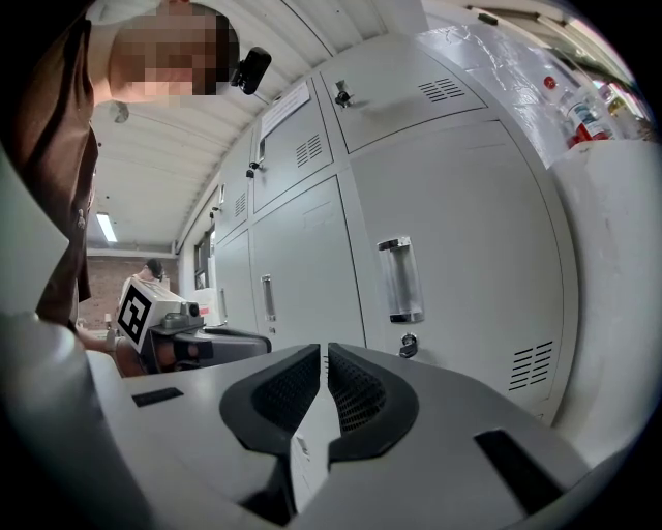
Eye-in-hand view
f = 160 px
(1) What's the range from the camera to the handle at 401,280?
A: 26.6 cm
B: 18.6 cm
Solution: B
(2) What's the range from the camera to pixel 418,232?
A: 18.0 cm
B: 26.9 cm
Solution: A
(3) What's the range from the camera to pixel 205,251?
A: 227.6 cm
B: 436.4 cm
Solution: A
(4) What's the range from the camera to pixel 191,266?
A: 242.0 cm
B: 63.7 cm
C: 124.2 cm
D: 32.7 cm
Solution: A
